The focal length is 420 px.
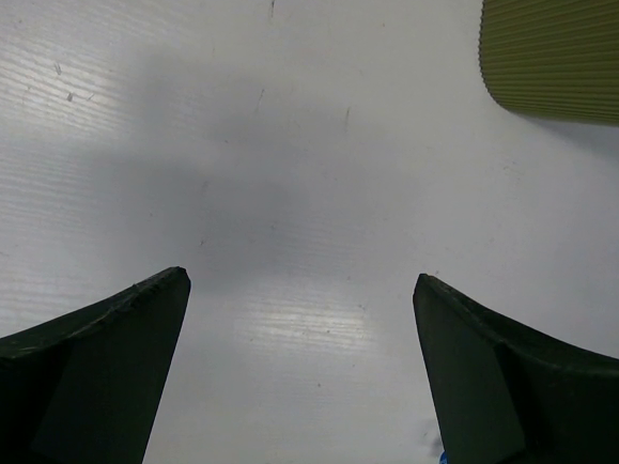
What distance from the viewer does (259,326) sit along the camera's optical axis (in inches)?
12.45

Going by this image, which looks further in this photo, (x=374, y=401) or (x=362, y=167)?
(x=374, y=401)

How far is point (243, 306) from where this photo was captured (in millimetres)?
307

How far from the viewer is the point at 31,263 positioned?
0.250 metres

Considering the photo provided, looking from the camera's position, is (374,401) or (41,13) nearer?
(41,13)

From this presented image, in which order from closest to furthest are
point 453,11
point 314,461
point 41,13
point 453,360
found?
point 453,360 → point 41,13 → point 453,11 → point 314,461

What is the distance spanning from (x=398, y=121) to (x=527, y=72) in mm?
94

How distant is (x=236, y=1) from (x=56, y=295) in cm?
21.0

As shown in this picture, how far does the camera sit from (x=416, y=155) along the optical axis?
32.4 cm

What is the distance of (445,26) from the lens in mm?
303

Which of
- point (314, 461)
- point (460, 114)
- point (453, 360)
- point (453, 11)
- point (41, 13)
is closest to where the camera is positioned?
point (453, 360)

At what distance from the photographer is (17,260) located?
0.811 ft

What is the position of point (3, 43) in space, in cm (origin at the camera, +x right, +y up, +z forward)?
(-15.8, 9.8, 21.8)

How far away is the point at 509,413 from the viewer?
0.256 ft

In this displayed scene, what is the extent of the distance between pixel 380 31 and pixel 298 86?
7.0 centimetres

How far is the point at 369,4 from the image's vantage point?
0.279 m

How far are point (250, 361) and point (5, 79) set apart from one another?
0.775 feet

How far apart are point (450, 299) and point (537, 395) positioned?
0.046 m

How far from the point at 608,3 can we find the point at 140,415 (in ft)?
0.962

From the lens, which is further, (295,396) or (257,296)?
(295,396)

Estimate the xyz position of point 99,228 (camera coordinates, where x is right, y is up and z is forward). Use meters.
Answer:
(-0.128, 0.002, 0.258)

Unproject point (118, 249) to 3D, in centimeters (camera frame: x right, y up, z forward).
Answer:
(-12.0, -1.1, 26.5)

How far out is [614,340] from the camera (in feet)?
1.631
